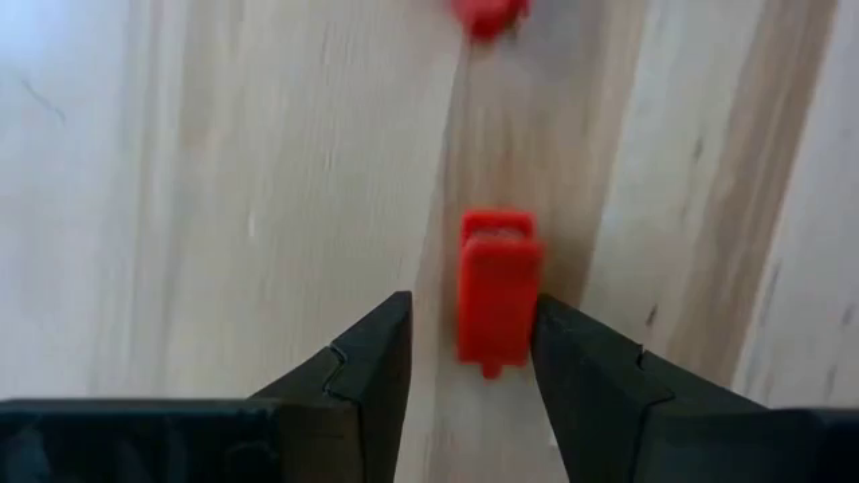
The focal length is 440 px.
up or down, tool frame, gripper line to the red staple remover at pixel 502,250, how far
In millimetres, please. Digits only. Use signs: + is down.
-24
